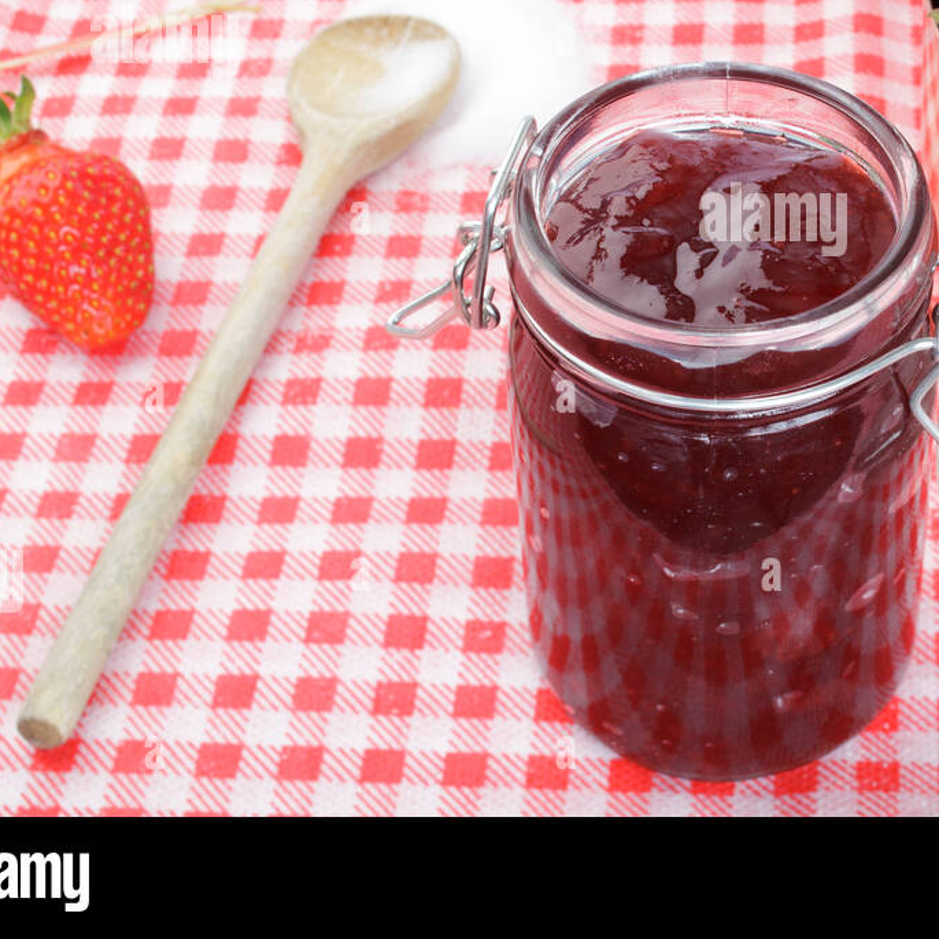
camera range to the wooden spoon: 20.2 inches
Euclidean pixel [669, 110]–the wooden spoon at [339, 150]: 5.3 inches
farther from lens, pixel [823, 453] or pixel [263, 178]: pixel [263, 178]
